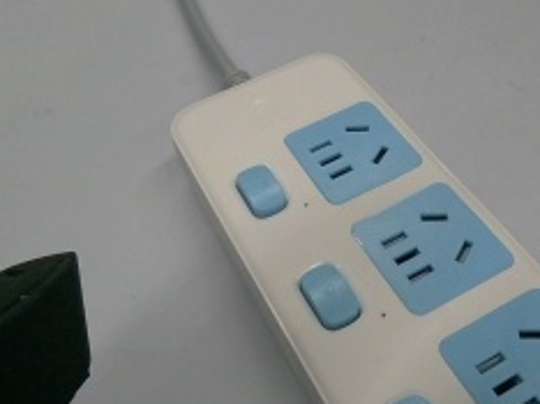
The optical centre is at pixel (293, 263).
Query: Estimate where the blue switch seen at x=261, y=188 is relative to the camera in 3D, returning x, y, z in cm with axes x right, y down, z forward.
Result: -1.0, -2.3, 15.5
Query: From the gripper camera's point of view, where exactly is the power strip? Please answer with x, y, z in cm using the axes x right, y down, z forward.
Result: 3.3, 1.3, 13.1
